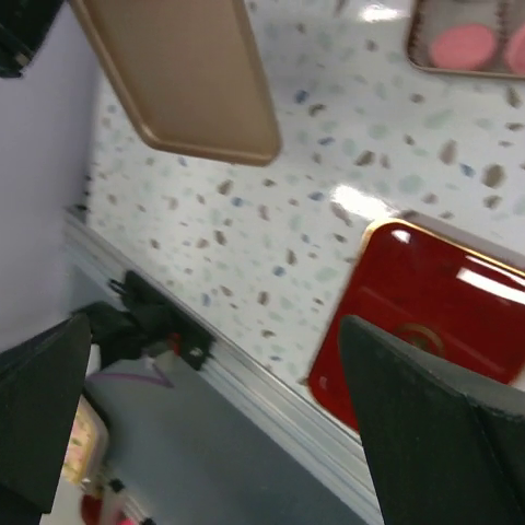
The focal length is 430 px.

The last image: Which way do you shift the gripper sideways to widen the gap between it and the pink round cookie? left
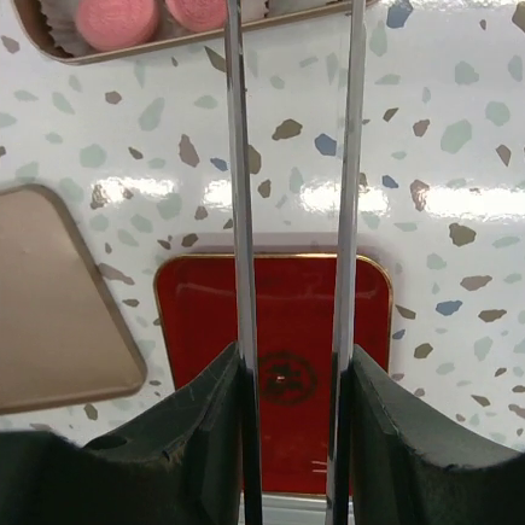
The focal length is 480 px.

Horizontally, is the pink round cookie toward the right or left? left
